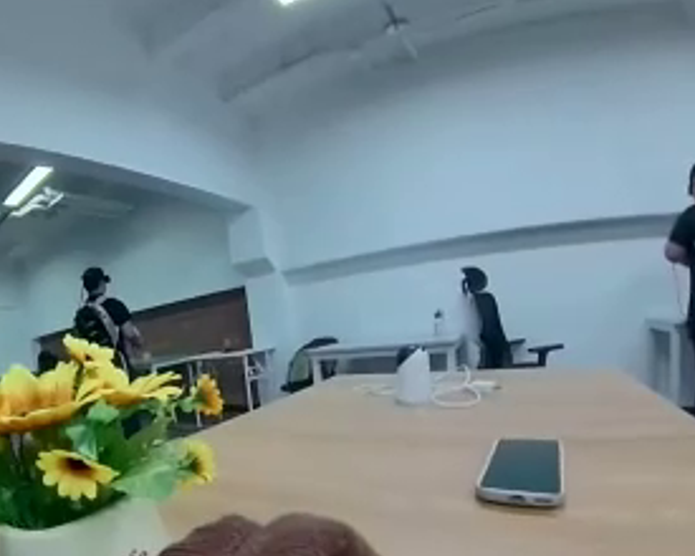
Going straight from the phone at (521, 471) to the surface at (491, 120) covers 3.17 m.
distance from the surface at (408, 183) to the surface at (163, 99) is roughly 2.04 m
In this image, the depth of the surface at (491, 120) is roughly 3.04 m.
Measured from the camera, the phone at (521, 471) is 0.36 m away.
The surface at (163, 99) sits 2.71 m from the camera.
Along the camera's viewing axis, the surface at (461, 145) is 3.12 m out.
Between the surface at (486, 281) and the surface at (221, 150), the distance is 2.41 m.
